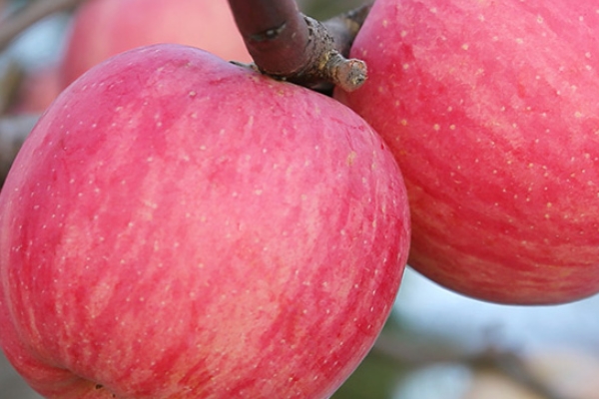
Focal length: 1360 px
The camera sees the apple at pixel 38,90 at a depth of 42 centimetres.
